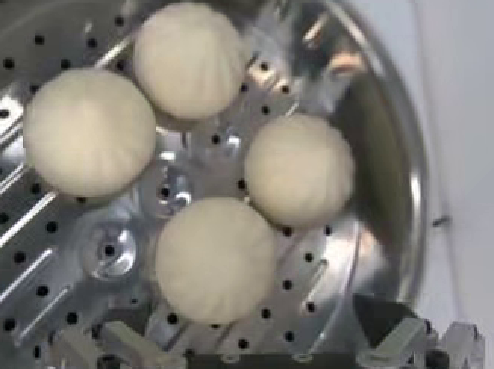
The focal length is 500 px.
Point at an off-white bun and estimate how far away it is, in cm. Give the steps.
Location: (88, 120)
Edges: (23, 132), (153, 132)
Span in pixels = 153 − 23 = 130 px
True span ≈ 7.1 cm
Depth = focal length × true span ÷ span in pixels = 500 × 7.1 ÷ 130 = 27.3 cm
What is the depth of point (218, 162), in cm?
33.0
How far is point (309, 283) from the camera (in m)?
0.328
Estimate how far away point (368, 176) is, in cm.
32.2
